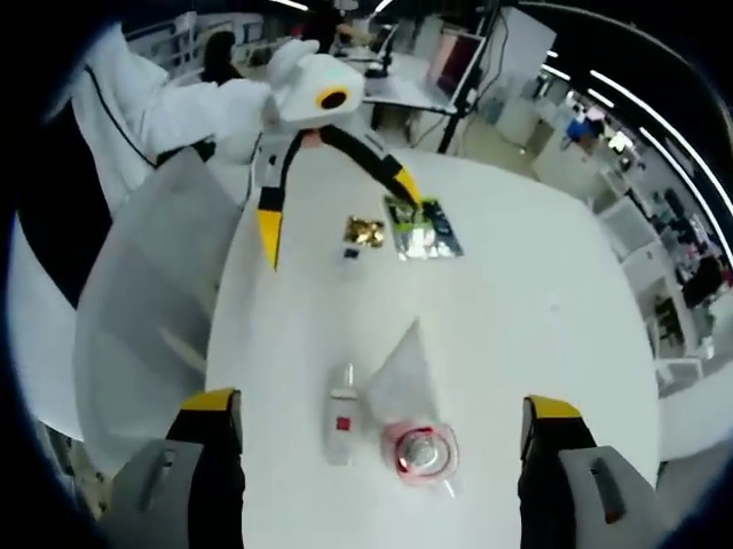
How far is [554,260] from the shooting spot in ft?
1.570

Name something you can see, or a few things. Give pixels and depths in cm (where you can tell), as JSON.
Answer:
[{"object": "gold packet", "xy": [365, 231], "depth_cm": 40.5}, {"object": "small white bottle", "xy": [341, 426], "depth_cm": 22.7}, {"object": "white sleeve", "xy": [172, 109]}, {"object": "shiny wrapper", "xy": [422, 230], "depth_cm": 42.6}, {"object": "white desk", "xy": [538, 309], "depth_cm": 39.3}]

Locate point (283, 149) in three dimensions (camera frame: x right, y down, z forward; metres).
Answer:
(-0.087, -0.122, 0.179)

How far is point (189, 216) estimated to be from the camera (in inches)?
10.75

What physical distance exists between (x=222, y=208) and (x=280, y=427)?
1.177 feet

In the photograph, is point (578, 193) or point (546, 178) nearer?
point (578, 193)

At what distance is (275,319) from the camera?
12.00 inches

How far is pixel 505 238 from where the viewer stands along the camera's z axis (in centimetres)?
47.0

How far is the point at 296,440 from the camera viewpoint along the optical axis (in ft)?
0.764

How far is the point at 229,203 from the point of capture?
1.178 ft

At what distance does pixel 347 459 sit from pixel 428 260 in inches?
12.59

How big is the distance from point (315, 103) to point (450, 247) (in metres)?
0.330

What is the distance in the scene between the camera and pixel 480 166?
0.624 metres

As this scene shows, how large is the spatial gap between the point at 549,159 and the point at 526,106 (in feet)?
3.377

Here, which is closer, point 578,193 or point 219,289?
point 219,289

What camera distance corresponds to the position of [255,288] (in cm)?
32.1

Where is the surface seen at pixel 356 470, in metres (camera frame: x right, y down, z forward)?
(-0.029, 0.222, 0.227)

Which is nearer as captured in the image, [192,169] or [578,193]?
[192,169]
